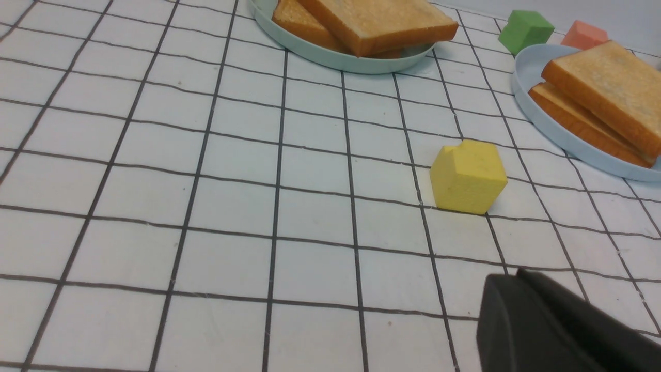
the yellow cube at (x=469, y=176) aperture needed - 5.4 centimetres.
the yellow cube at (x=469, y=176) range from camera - 29.3 centimetres.
